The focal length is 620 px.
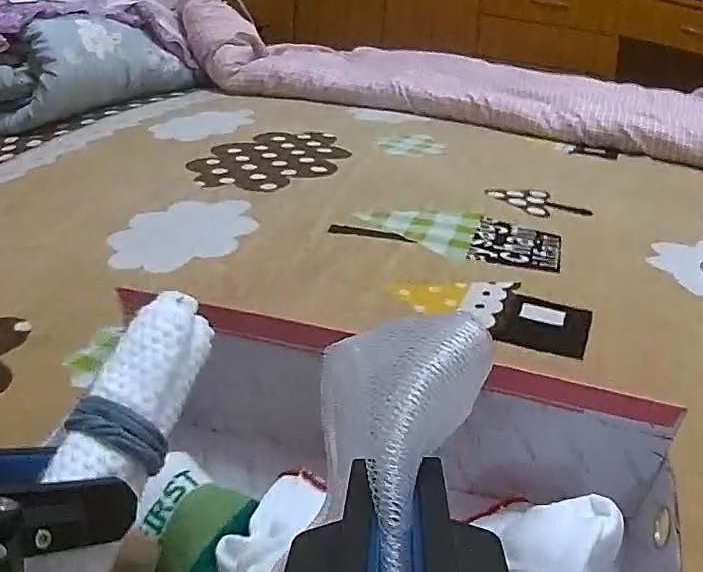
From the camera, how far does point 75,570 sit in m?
0.148

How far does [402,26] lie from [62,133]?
1.616 meters

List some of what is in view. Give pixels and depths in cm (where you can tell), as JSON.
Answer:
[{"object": "towel roll", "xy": [156, 373], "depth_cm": 18.3}, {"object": "box", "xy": [586, 400], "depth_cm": 23.4}, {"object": "sheer white mesh bag", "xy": [411, 383]}, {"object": "pink quilt", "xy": [551, 98], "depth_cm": 102.0}]

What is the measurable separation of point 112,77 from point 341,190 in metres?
0.651

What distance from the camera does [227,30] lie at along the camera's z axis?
1.265 metres

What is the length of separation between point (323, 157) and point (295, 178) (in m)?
0.088

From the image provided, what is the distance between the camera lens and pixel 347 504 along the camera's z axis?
0.102m

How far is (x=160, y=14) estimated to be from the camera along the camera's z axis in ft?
4.067

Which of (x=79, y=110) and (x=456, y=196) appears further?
(x=79, y=110)

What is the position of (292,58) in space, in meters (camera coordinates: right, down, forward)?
(-0.135, -0.501, 1.291)

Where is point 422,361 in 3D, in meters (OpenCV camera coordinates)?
(0.014, 0.015, 0.123)

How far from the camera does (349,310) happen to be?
49.3 cm

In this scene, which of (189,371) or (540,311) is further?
(540,311)

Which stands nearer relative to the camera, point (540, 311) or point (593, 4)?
point (540, 311)

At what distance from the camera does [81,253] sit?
59.3cm

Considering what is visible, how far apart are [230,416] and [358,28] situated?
89.92 inches

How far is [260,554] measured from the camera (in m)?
0.227

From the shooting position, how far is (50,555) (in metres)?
0.140
